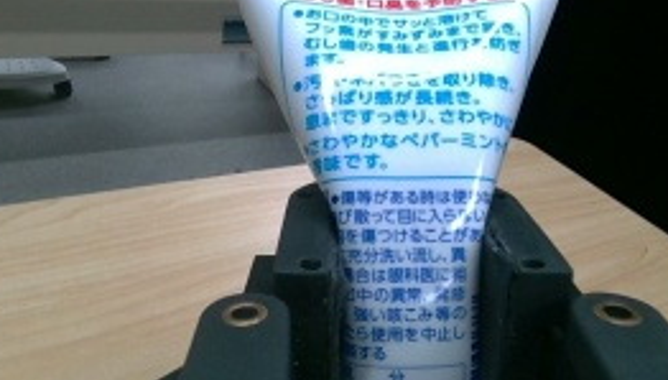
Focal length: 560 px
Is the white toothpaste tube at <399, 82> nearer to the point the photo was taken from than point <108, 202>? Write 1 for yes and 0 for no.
1

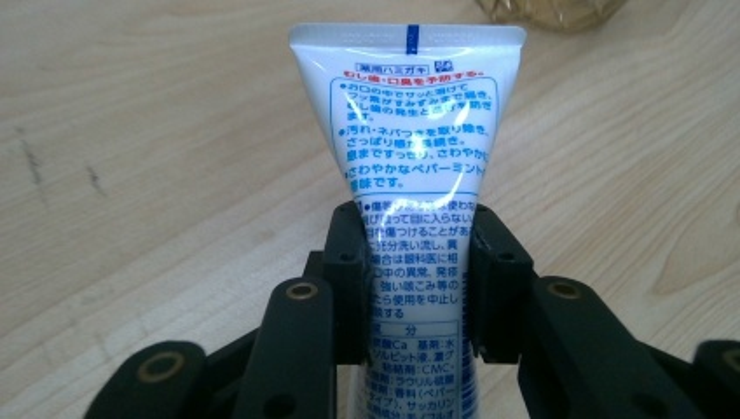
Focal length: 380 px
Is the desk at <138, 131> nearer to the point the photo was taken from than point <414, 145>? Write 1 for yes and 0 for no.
0

